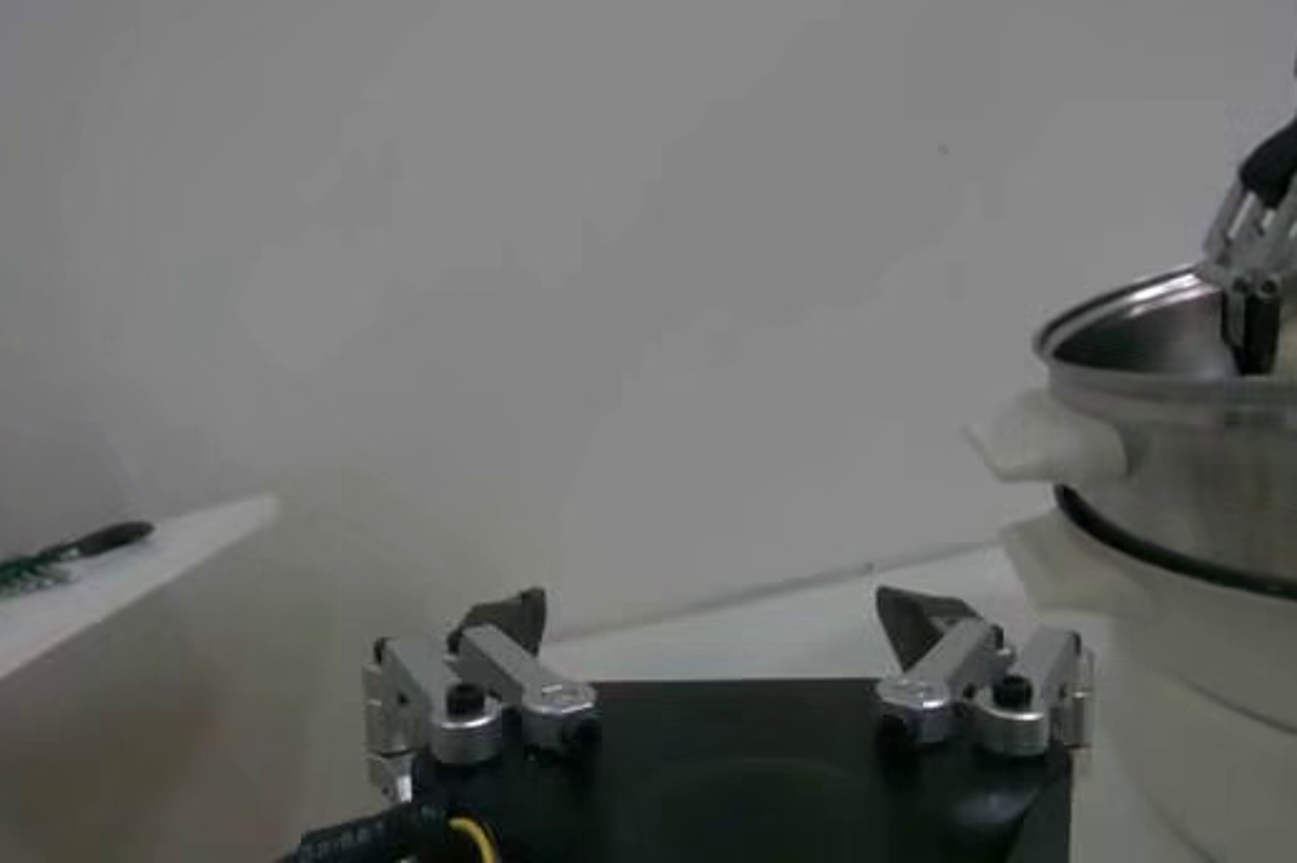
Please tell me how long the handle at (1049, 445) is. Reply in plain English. It comes to about 65 millimetres.
